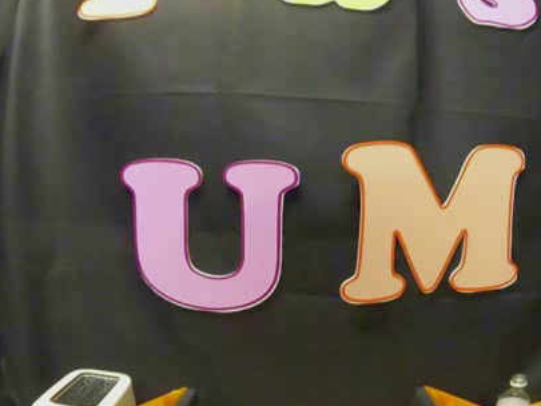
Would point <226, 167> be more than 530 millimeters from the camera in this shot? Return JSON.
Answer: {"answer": true}
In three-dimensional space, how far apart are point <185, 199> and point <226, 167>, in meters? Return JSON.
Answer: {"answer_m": 0.097}
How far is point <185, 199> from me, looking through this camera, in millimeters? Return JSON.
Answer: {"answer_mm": 742}
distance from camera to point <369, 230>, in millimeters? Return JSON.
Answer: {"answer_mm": 709}
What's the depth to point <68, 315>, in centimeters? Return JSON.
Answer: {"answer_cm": 76.9}
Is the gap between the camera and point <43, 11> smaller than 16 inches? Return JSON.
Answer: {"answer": false}
